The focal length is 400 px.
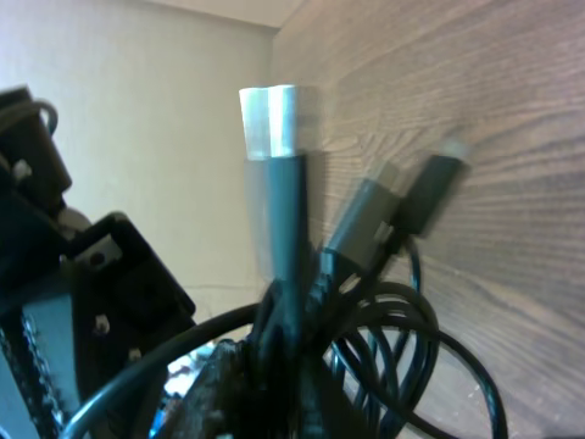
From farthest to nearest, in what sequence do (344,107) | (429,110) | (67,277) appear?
(344,107) → (429,110) → (67,277)

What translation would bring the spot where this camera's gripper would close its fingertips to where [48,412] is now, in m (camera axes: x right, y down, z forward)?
(-0.068, 0.022, 0.017)

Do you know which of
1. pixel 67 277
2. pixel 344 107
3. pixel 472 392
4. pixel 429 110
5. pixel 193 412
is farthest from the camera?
pixel 344 107

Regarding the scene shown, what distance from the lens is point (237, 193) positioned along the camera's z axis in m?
0.97

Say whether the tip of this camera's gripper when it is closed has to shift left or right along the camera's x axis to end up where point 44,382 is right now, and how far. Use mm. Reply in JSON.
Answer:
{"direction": "left", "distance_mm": 71}

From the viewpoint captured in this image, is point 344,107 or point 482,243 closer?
point 482,243

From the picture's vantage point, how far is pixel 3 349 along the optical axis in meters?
0.12

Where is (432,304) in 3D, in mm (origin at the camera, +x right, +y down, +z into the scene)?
(124, 75, 356)

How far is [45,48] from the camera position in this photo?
2.652ft

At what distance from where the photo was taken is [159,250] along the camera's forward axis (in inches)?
36.96

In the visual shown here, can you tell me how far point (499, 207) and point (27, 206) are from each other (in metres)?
0.29

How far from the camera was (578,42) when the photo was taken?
0.24 metres

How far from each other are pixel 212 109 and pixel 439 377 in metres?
0.77

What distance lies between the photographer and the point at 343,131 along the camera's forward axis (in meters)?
0.54

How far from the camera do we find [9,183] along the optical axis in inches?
4.99

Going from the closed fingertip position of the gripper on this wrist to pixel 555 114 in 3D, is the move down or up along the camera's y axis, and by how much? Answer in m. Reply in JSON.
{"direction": "up", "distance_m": 0.101}

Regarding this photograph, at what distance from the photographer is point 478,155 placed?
0.31 m

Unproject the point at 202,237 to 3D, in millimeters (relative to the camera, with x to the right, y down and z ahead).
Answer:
(-221, 43, 966)

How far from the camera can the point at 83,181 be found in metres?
0.87

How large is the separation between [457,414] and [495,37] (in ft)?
0.97

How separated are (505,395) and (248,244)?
0.76 meters

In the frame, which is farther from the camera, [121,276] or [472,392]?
[472,392]

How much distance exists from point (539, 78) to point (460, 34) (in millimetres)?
97

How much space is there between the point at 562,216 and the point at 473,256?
7.7 cm

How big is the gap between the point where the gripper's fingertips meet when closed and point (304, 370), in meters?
0.02

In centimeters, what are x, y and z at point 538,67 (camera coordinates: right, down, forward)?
(16.3, -10.1, 26.6)

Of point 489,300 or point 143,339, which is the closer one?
point 143,339
